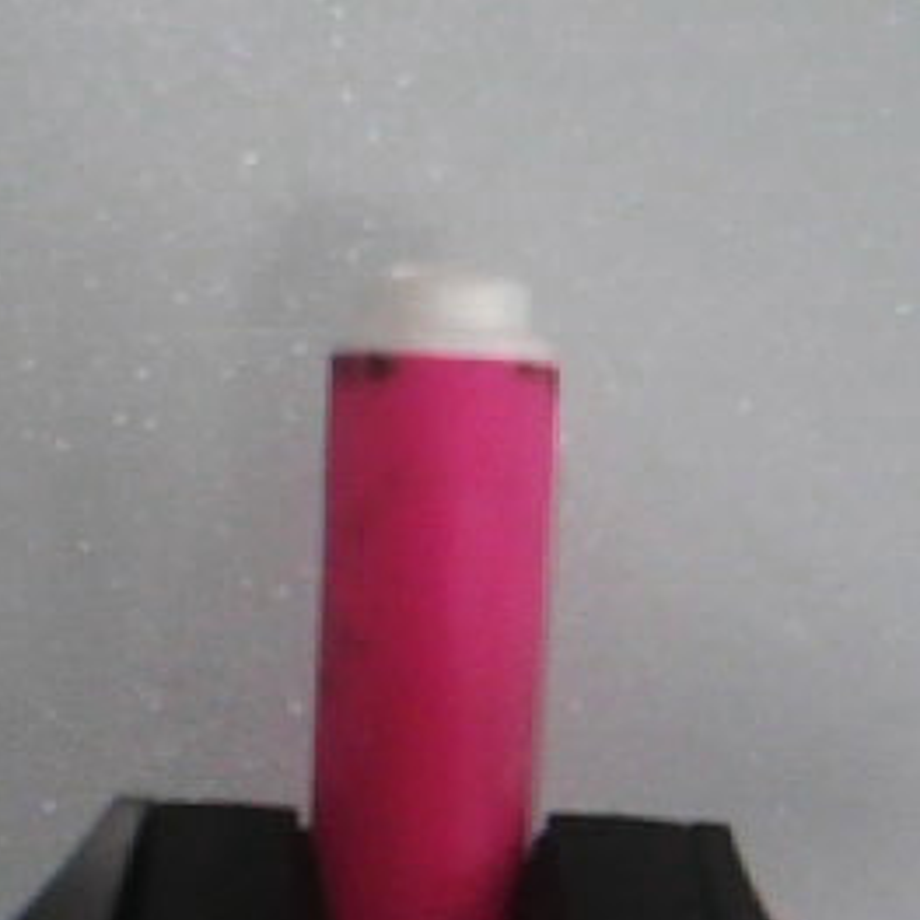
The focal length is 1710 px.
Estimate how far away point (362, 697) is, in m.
0.11
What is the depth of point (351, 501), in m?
0.11
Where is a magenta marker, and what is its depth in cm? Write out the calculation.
Location: (439, 645)
Edges: (323, 876), (515, 883)
Apparent size = sqrt((515 - 323)^2 + (883 - 876)^2) = 192 px
Actual size ≈ 1.2 cm
Depth = focal length * actual size / apparent size = 1710 * 1.2 / 192 = 10.7 cm
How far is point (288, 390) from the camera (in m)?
0.15
